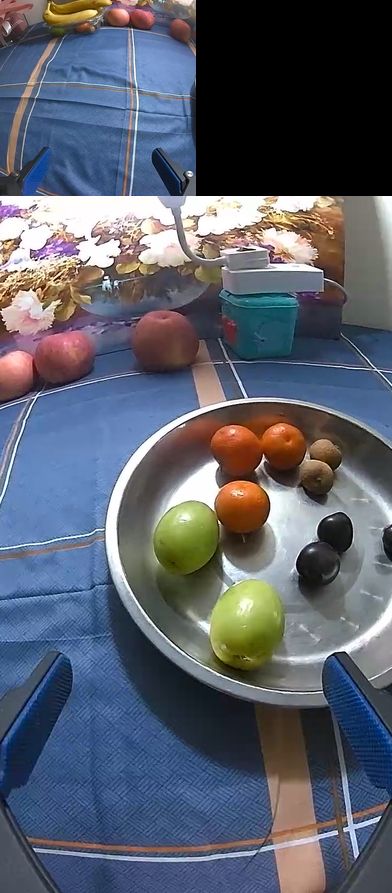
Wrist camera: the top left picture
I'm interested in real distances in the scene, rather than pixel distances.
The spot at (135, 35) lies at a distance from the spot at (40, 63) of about 26.8 cm.
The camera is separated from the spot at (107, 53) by 26.7 cm.
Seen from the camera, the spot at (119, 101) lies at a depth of 20.5 cm.
